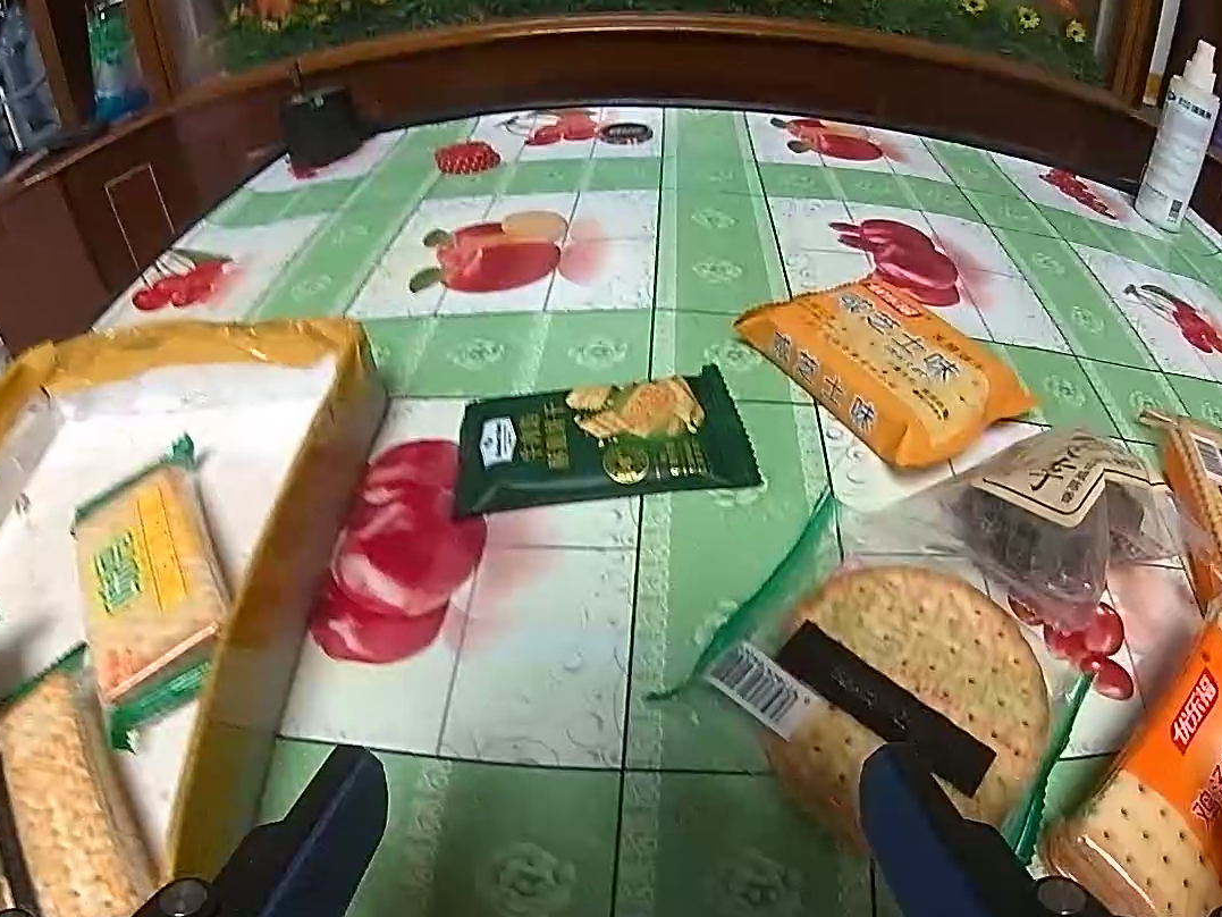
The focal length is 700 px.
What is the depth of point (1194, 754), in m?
0.124
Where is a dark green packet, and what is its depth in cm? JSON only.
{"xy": [665, 435], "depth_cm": 21.4}
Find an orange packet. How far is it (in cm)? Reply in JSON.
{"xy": [911, 384], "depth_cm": 21.3}
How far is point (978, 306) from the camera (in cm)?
28.3
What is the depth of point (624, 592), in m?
0.190
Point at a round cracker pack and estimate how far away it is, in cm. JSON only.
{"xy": [917, 624], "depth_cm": 16.2}
